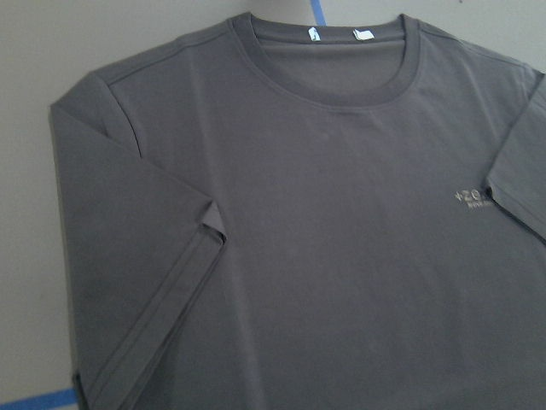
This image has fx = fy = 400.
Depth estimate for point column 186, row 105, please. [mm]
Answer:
334mm
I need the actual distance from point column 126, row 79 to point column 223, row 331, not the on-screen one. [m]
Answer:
0.219m
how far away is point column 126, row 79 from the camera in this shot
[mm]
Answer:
330mm
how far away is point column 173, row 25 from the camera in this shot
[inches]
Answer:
14.2in
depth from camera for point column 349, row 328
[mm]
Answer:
297mm
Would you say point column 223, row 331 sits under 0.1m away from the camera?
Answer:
no
